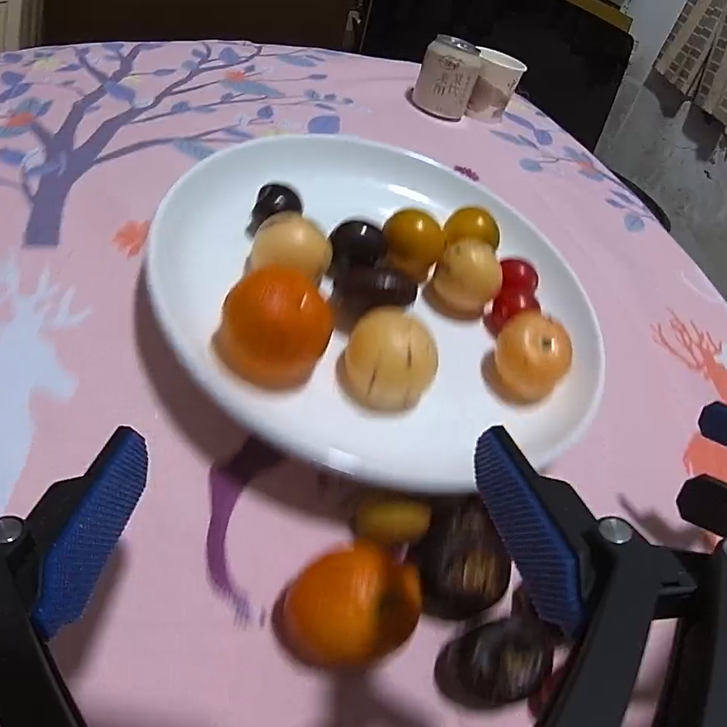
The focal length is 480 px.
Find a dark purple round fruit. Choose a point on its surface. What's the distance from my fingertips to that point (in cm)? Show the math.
Where the fingertips would meet: pixel (308, 433), depth ≈ 13.1 cm
Dark purple round fruit: pixel (276, 198), depth ≈ 26.3 cm
Ahead = object depth - fingertip depth = 26.3 - 13.1 = 13.2 cm
Right of the fingertips ≈ -1.9 cm
Down from the fingertips ≈ -9.7 cm
Total distance = sqrt(ahead^2 + right^2 + down^2) = sqrt(13.2^2 + (-1.9)^2 + (-9.7)^2) = 16.5 cm
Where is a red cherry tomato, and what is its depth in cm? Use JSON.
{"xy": [508, 303], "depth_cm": 25.2}
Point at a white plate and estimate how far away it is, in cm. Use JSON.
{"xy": [344, 177], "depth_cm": 32.7}
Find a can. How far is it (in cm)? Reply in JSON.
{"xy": [447, 76], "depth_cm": 46.7}
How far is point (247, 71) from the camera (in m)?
0.476
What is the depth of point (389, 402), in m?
0.203
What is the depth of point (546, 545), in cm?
7.3
